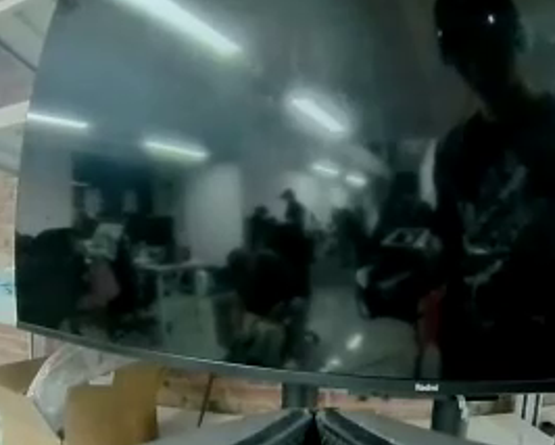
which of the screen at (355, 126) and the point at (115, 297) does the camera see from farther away the point at (115, 297)
